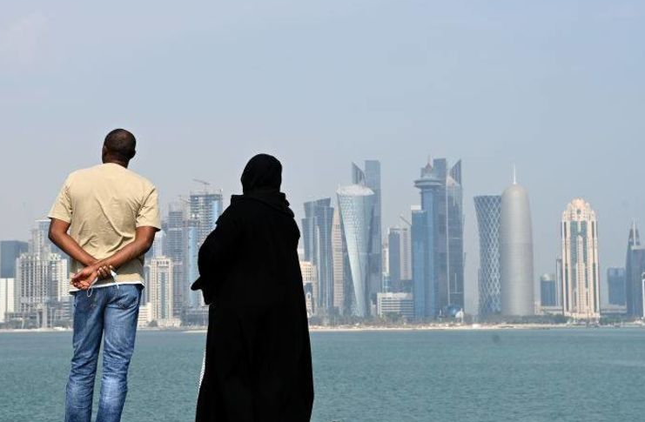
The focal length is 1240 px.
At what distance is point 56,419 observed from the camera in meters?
49.6

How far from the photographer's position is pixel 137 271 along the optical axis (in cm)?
772

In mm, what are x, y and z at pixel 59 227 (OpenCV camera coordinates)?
(-1659, 106, 7756)

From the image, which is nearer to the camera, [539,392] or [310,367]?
[310,367]

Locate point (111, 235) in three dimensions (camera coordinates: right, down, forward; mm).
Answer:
(-1314, 153, 7681)

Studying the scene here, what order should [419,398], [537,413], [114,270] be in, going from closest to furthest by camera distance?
[114,270] → [537,413] → [419,398]

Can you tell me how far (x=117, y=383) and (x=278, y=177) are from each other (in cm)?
164

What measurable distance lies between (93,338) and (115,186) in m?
0.95

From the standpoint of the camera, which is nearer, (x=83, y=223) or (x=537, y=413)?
(x=83, y=223)

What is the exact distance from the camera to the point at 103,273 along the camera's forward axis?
7552 mm

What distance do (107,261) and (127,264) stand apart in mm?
146

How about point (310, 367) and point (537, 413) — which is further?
point (537, 413)

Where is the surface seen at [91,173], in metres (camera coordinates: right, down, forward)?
(-1.45, -0.23, 7.73)

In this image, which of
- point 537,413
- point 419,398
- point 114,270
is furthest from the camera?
point 419,398

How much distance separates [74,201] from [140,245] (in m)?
0.53

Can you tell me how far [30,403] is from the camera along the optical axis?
59781 millimetres

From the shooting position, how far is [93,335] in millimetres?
7606

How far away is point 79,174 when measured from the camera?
7.74 meters

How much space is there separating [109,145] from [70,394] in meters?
1.58

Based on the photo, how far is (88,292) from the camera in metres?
7.61

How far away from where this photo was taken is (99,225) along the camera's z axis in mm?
7679

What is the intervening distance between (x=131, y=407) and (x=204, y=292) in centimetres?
4975

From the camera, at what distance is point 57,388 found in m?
73.5
